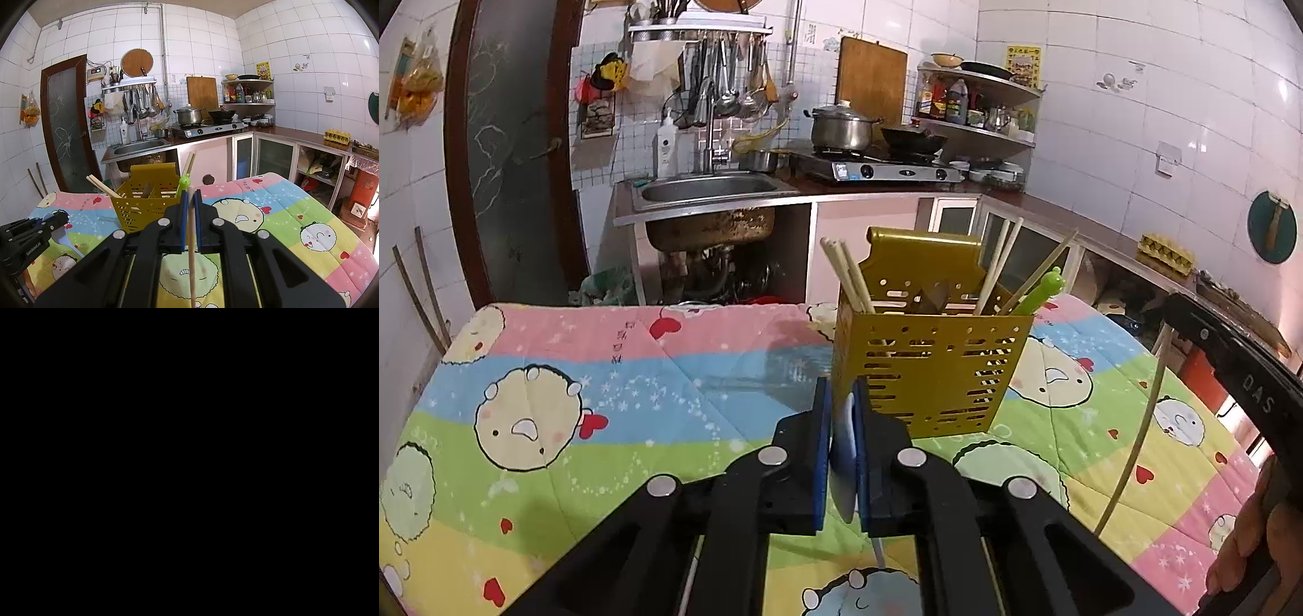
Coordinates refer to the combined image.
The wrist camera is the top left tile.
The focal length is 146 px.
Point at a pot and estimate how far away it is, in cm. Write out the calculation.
Pixel: (189, 115)
Endpoints: (177, 116), (201, 115)
Span in pixels = sqrt((201 - 177)^2 + (116 - 115)^2) = 24 px
Actual span ≈ 23.5 cm
Distance = focal length * actual span / span in pixels = 146 * 23.5 / 24 = 143.0 cm
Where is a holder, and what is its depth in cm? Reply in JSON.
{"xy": [142, 208], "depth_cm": 25.4}
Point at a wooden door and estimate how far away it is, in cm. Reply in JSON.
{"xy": [66, 122], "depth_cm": 116.9}
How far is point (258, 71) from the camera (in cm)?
176.6
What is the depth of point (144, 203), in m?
0.250
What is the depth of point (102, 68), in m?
1.155
